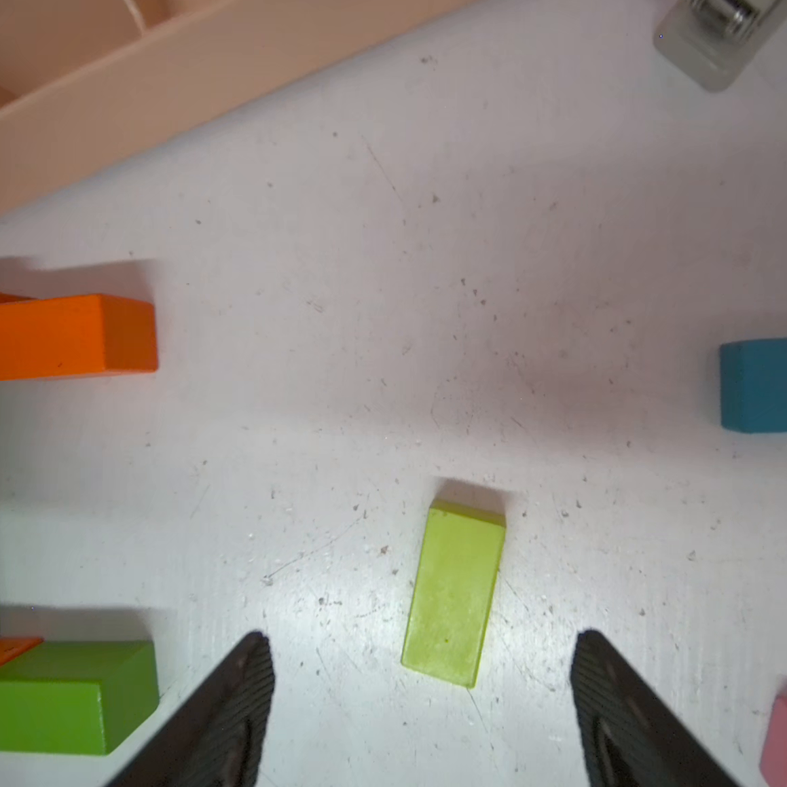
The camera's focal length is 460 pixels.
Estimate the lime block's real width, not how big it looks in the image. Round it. 3 centimeters.
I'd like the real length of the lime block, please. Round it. 6 centimeters.
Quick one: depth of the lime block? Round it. 17 centimeters.
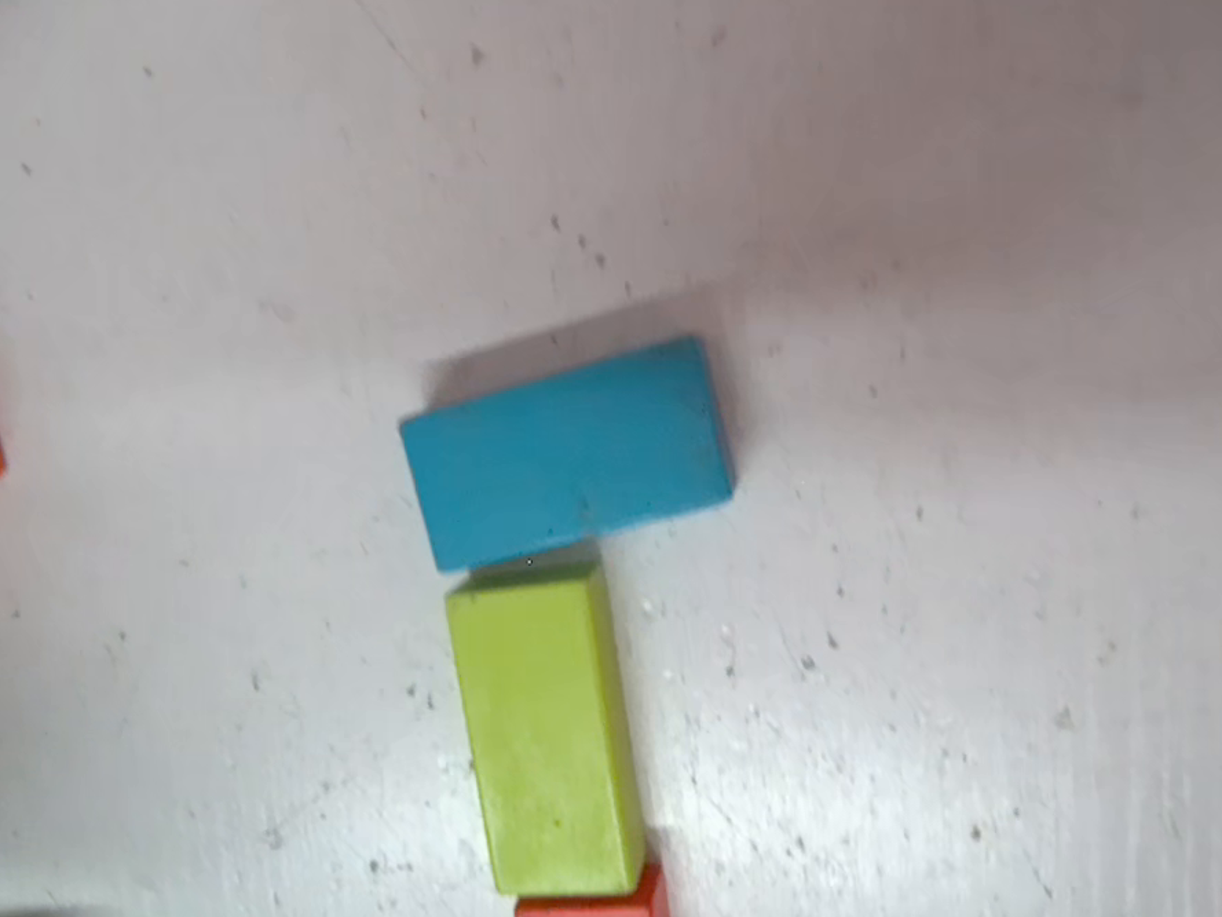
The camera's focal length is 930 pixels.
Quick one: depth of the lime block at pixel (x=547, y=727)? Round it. 18 centimeters.
